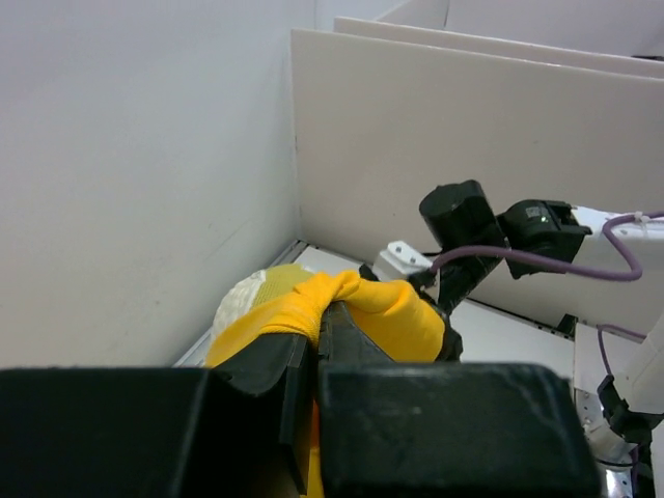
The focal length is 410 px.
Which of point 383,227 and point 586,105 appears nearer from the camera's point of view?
point 586,105

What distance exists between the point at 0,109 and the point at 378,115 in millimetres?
662

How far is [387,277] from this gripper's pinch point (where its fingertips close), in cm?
25.5

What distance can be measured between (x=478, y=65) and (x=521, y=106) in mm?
110

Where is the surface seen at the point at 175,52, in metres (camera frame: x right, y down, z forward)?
(-0.249, -0.317, 0.629)

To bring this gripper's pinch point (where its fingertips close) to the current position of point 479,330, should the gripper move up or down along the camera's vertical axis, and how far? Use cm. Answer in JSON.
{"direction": "down", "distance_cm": 16.0}

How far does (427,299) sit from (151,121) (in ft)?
1.65

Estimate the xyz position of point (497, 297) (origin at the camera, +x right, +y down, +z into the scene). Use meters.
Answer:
(0.413, 0.108, 1.026)

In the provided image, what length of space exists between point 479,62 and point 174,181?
0.60m

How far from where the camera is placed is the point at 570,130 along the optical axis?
2.434 feet

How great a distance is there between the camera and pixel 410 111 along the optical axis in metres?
0.86

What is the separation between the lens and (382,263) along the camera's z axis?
1.313 ft

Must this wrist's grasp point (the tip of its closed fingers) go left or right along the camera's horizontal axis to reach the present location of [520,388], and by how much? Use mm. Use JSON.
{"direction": "right", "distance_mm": 21}

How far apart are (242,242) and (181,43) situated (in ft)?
1.44

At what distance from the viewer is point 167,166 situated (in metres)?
0.68

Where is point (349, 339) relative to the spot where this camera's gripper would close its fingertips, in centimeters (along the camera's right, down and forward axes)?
(0.9, 0.4, -5.3)

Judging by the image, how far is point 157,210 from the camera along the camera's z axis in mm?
693

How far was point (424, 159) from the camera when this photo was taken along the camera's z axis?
90.2cm

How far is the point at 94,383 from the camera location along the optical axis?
0.03m

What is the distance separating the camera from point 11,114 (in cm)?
45.6

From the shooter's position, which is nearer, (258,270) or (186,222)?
(186,222)

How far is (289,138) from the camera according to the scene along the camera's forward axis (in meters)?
1.00

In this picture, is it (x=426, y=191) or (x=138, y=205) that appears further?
(x=426, y=191)

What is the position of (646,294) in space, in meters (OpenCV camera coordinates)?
(0.663, 0.084, 0.851)

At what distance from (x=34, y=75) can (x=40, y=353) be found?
37.2 centimetres
